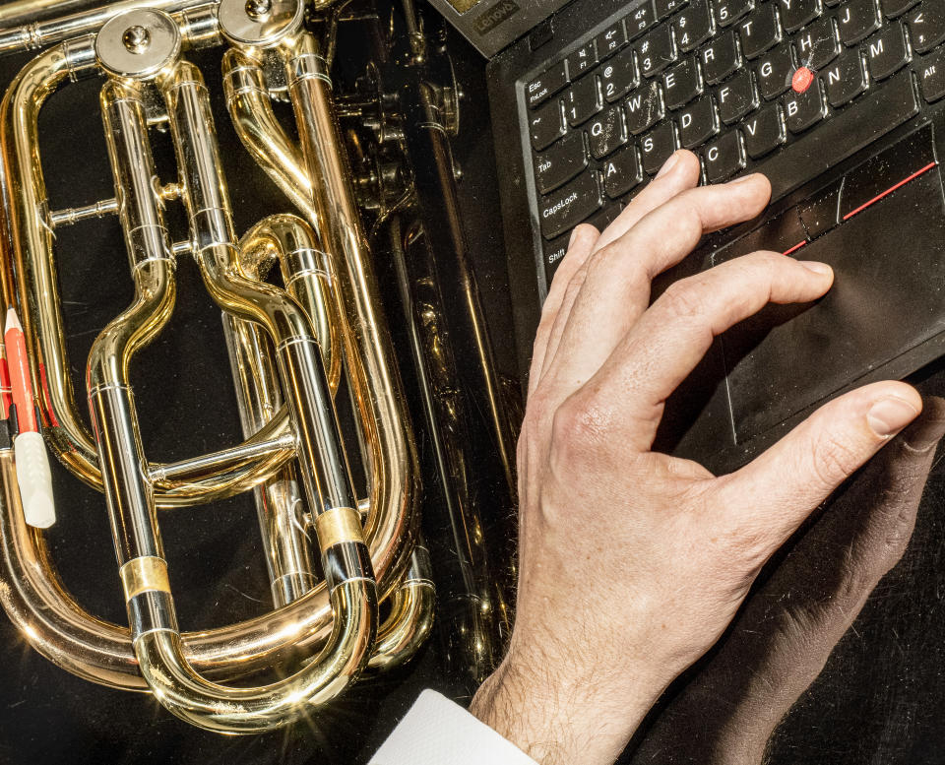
Input: How far away does the keyboard key at (843,135) sit from the point where this was shot, in cm? Write numbers in words.
Output: fifty-nine centimetres
